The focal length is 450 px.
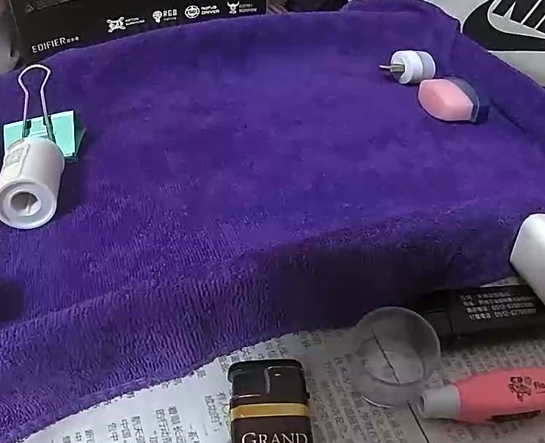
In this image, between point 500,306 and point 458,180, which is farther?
point 458,180

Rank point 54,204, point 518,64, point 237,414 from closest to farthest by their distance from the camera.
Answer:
point 237,414
point 54,204
point 518,64

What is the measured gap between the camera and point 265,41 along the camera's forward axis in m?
0.284

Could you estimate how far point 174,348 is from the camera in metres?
0.122

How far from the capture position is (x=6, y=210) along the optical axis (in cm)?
17.0

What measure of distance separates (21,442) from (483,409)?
147mm

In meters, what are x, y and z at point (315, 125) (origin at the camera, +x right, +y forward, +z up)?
(0.022, 0.237, 0.052)

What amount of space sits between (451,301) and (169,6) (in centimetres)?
32.8

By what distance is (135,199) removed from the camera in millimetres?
190

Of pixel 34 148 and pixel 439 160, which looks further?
pixel 439 160

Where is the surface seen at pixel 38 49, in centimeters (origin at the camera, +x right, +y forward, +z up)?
(-19.1, 32.8, 15.9)

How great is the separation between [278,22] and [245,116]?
0.091m

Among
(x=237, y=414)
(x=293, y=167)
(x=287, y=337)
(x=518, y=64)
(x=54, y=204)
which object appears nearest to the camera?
(x=237, y=414)

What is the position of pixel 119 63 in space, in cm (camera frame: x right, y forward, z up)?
(-9.1, 25.6, 10.2)

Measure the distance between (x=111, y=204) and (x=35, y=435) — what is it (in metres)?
0.102

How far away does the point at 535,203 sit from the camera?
15.3cm

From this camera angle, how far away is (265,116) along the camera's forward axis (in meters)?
0.242

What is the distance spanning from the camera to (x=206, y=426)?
4.84 inches

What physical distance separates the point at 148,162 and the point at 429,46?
0.221 metres

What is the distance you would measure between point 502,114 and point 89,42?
1.041ft

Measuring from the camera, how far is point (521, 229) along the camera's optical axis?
6.06 inches

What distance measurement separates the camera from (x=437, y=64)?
0.988 feet

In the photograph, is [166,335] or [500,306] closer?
[166,335]
